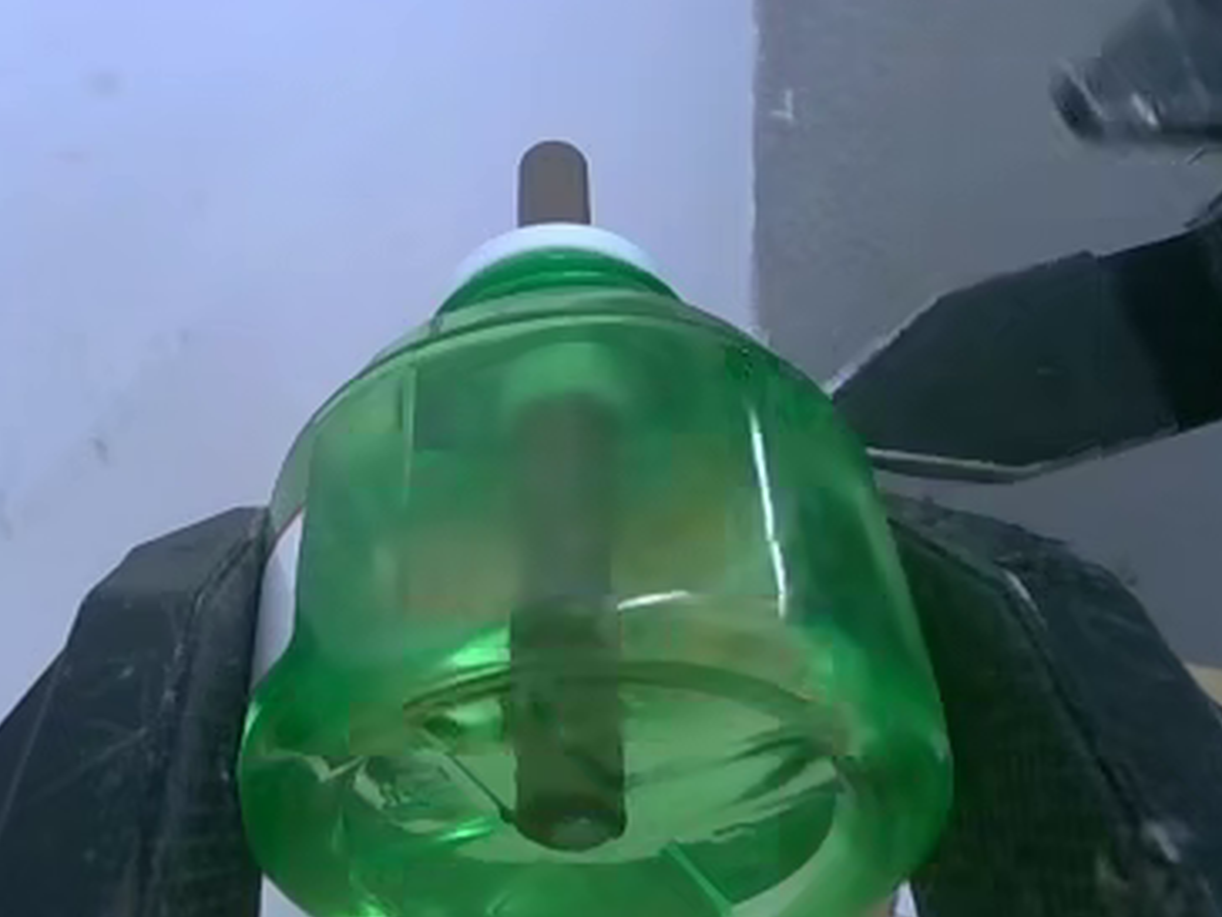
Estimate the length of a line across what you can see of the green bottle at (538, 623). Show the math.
Real size ≈ 3.9 cm
Edge pixels: (254, 705), (883, 525)
Size in the image = √((883 − 254)² + (705 − 525)²) = 654 px
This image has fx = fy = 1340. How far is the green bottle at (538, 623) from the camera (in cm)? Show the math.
Depth = focal length × real size / size in the image = 1340 × 3.9 / 654 = 8.0 cm
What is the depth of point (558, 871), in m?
0.083
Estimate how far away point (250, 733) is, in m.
0.076
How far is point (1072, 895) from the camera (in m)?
0.066
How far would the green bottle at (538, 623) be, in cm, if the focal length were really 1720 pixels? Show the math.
Depth = focal length × real size / size in the image = 1720 × 3.9 / 654 = 10.3 cm
